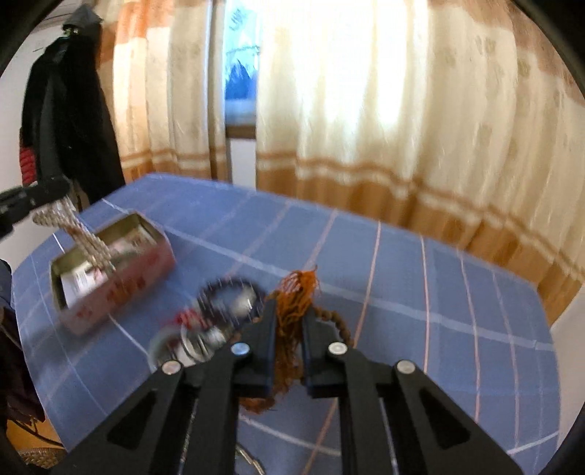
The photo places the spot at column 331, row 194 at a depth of 74.5 cm.
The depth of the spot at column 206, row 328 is 20.8 cm.
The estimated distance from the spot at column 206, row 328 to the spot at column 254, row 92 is 106.2 cm.
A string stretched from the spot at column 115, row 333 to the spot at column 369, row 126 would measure 78.4 cm.
